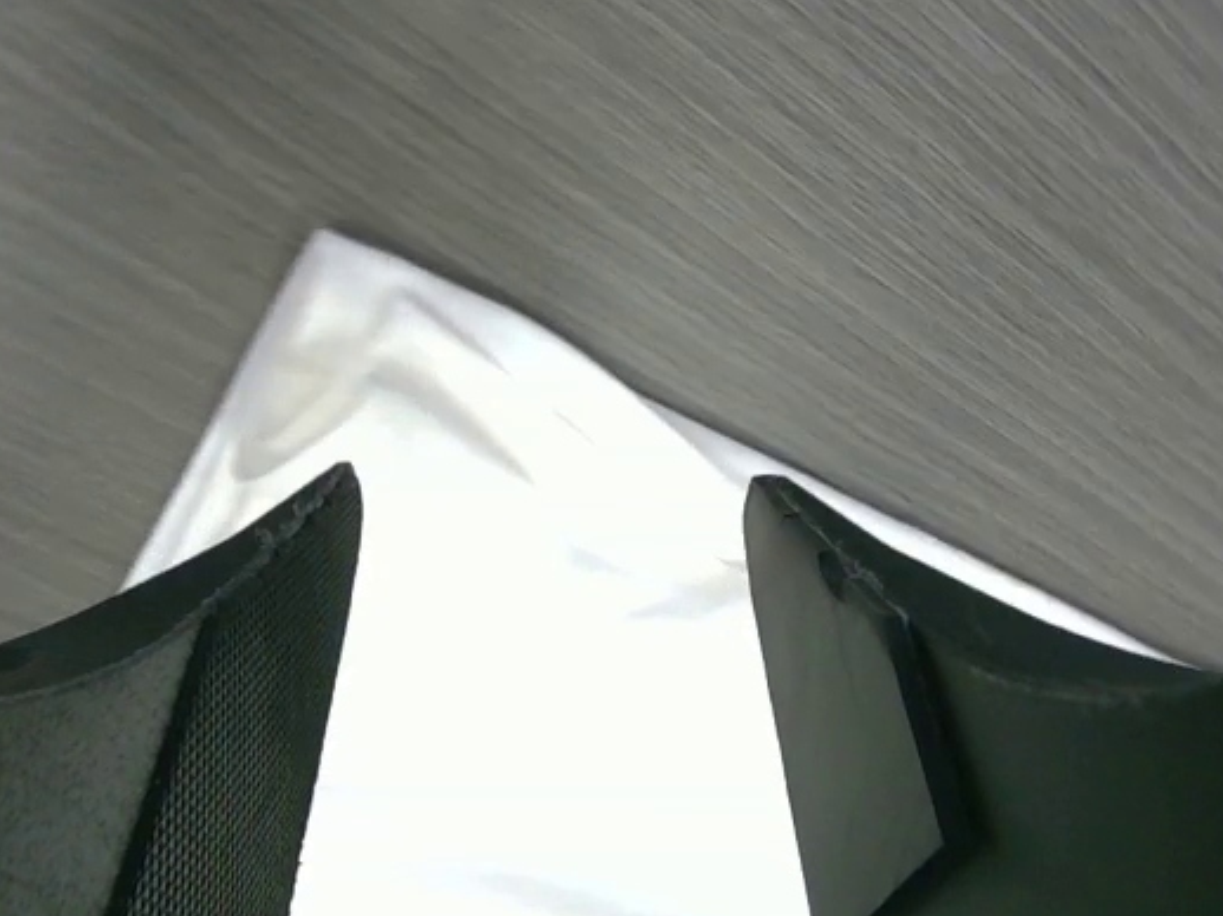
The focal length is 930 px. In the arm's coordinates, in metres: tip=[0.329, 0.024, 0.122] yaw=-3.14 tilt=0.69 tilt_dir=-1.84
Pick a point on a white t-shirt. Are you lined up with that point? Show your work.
White t-shirt: pixel (534, 631)
Going straight down, the gripper lands at: (474, 359)
Error right in the image ~ 0.017 m
Error up in the image ~ -0.084 m
Image right, in the arm's axes = (cos(yaw), sin(yaw)) = (cos(-3.14), sin(-3.14)) = (-1.000, -0.002)
Image up, in the arm's axes = (-sin(yaw), cos(yaw)) = (0.002, -1.000)
Move = error right * image right + error up * image up = 0.017 * (-1.000, -0.002) + (-0.084) * (0.002, -1.000) = (-0.017, 0.084) m
New position = tip + move = (0.329, 0.024) + (-0.017, 0.084) = (0.312, 0.108) m
Length of the move = sqrt((-0.017)**2 + 0.084**2) = 0.086 m
Lined up (within 0.02 m)? 0.086 >= 0.02, so no
